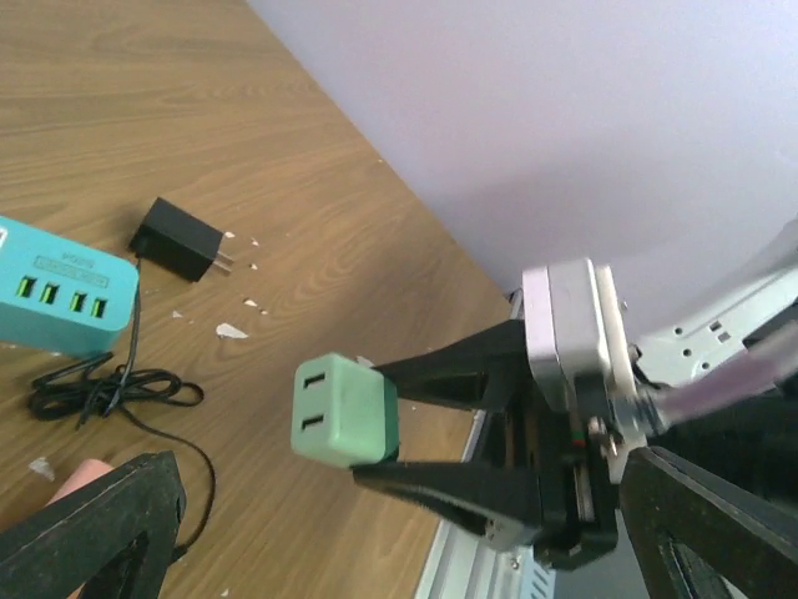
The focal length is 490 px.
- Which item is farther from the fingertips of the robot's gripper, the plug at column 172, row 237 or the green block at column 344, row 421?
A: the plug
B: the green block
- A
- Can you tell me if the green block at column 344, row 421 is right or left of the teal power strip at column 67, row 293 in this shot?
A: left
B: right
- B
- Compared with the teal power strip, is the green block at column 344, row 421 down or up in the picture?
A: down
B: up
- A
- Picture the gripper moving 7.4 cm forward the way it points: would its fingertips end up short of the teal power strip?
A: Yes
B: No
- A
